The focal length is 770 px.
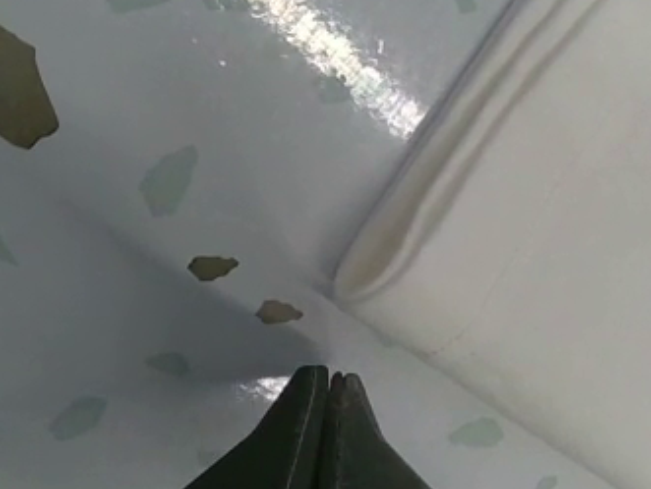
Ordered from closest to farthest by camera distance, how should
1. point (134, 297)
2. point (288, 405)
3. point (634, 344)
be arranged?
point (288, 405), point (134, 297), point (634, 344)

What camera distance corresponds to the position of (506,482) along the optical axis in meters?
0.182

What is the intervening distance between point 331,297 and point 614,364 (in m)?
0.075

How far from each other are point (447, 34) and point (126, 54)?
5.8cm

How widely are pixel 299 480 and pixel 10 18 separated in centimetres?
8.5

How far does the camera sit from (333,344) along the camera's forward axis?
15.7cm

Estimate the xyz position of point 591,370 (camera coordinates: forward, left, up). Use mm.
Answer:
(177, -63, -30)

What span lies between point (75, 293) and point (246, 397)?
0.130 ft

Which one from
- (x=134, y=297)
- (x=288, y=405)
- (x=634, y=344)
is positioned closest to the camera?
(x=288, y=405)

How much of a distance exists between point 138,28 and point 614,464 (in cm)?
15.0

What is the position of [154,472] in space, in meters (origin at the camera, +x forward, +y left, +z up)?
(0.155, 0.034, -0.046)

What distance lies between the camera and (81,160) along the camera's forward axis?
132 mm

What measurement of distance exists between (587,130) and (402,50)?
45mm

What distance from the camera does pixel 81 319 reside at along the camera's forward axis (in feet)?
0.463

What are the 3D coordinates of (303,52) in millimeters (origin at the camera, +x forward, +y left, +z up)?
(137, 4, 34)

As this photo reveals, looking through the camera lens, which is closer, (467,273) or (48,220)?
(48,220)

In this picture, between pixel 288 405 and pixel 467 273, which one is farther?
pixel 467 273

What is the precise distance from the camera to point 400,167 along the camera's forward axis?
0.149 m

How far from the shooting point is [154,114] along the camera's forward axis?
0.438 ft

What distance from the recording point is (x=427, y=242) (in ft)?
0.499

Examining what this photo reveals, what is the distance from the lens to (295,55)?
0.137 meters

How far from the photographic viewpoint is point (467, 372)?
16.5 centimetres

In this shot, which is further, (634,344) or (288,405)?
(634,344)
